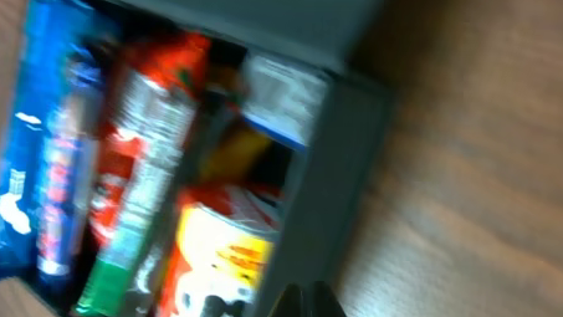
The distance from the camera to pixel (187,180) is 20.6 centimeters.
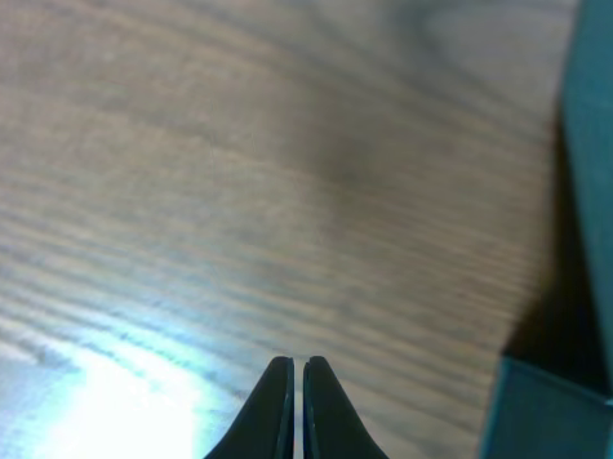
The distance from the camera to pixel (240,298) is 23.5 centimeters.
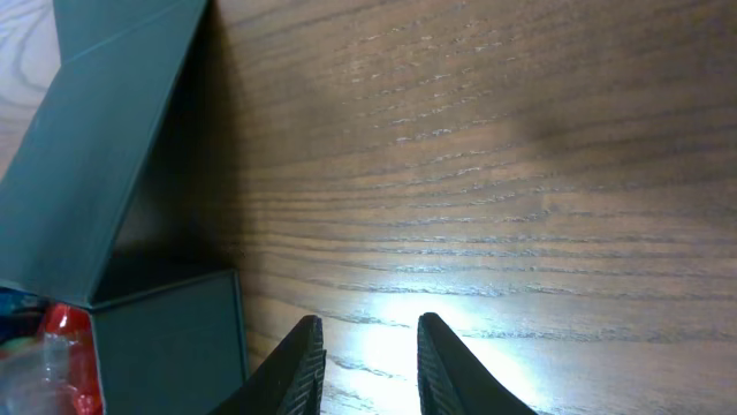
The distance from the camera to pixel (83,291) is 16.3 centimeters.
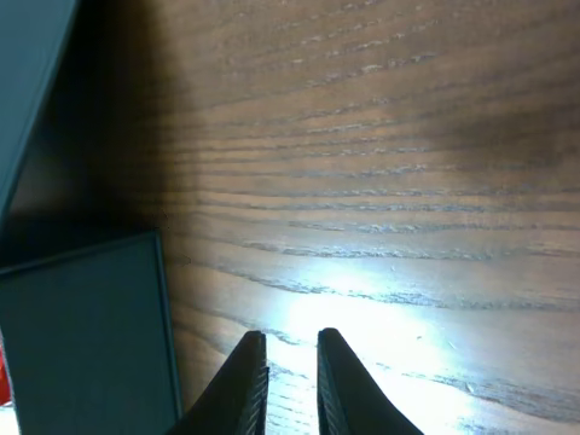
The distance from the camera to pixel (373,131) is 14.1 centimeters.
